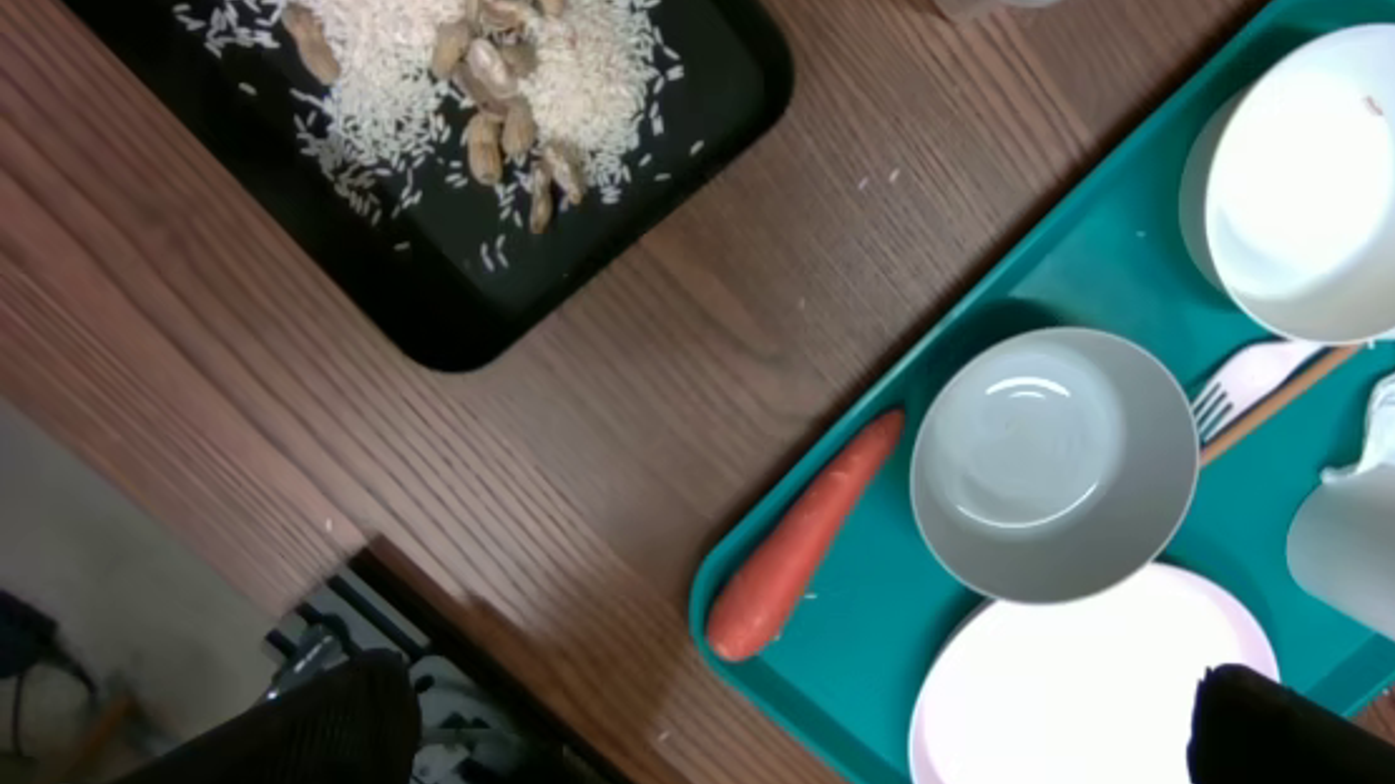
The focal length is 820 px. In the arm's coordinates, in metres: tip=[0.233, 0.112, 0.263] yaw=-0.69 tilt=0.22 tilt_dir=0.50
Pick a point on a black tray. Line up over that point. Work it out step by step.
Black tray: pixel (448, 307)
Where the gripper would land: (753, 329)
Error right in the image: about -0.129 m
Error up in the image: about 0.010 m
Image right, in the arm's axes = (cos(yaw), sin(yaw)) = (cos(-0.69), sin(-0.69)) = (0.771, -0.637)
Image up, in the arm's axes = (-sin(yaw), cos(yaw)) = (0.637, 0.771)
Move = error right * image right + error up * image up = -0.129 * (0.771, -0.637) + 0.010 * (0.637, 0.771) = (-0.093, 0.090) m
Goal = tip + move = (0.233, 0.112) + (-0.093, 0.090) = (0.140, 0.202) m
Length of the move = sqrt((-0.093)^2 + 0.090^2) = 0.129 m
Lined up to begin with (within 0.02 m)? 0.129 >= 0.02, so no
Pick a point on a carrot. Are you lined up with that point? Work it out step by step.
Carrot: pixel (750, 609)
Where the gripper would land: (753, 329)
Error right in the image: about -0.003 m
Error up in the image: about -0.119 m
Image right, in the arm's axes = (cos(yaw), sin(yaw)) = (cos(-0.69), sin(-0.69)) = (0.771, -0.637)
Image up, in the arm's axes = (-sin(yaw), cos(yaw)) = (0.637, 0.771)
Move = error right * image right + error up * image up = -0.003 * (0.771, -0.637) + (-0.119) * (0.637, 0.771) = (-0.078, -0.090) m
Goal = tip + move = (0.233, 0.112) + (-0.078, -0.090) = (0.155, 0.022) m
Length of the move = sqrt((-0.078)^2 + (-0.090)^2) = 0.119 m
Lined up (within 0.02 m)? 0.119 >= 0.02, so no
